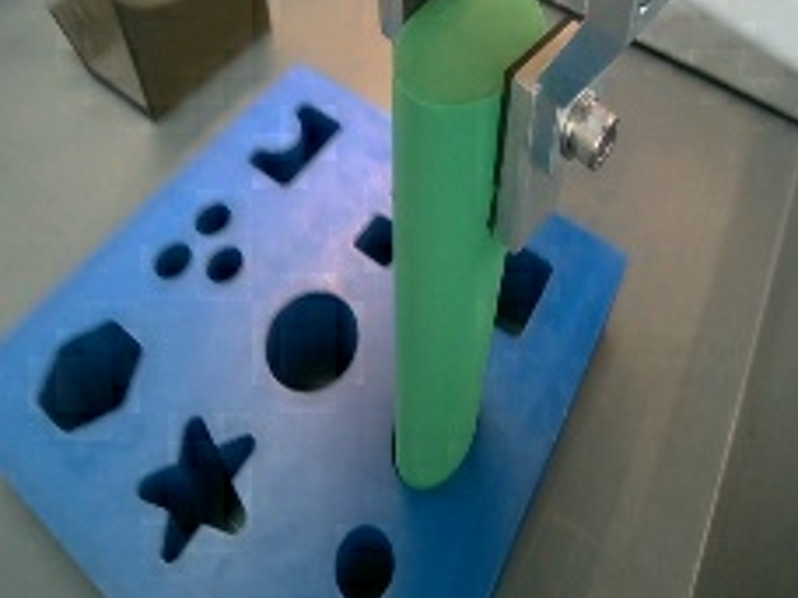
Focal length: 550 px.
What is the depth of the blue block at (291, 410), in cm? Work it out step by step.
Actual size ≈ 22.8 cm
Opposite edges: (72, 281), (513, 540)
Size in pixels = √((513 − 72)² + (540 − 281)²) = 511 px
Depth = focal length × actual size ÷ size in pixels = 550 × 22.8 ÷ 511 = 24.5 cm
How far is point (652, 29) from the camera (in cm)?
46.4
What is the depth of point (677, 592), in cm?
25.5
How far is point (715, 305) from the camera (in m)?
0.34
